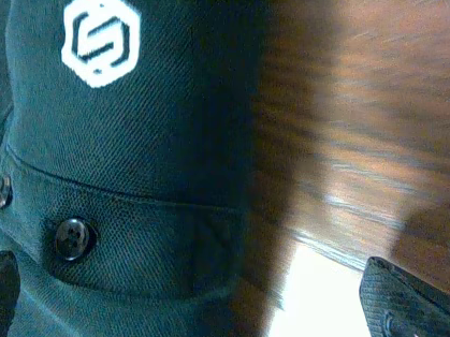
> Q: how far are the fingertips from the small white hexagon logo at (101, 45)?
Around 7.2 cm to the small white hexagon logo at (101, 45).
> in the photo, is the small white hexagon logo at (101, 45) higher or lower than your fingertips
In the photo, the small white hexagon logo at (101, 45) appears higher than the fingertips.
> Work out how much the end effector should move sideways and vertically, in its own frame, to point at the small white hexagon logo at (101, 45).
To center the small white hexagon logo at (101, 45) on the tool axis, the gripper moves 2.6 cm left and 5.8 cm up.
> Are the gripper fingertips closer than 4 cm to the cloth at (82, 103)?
no
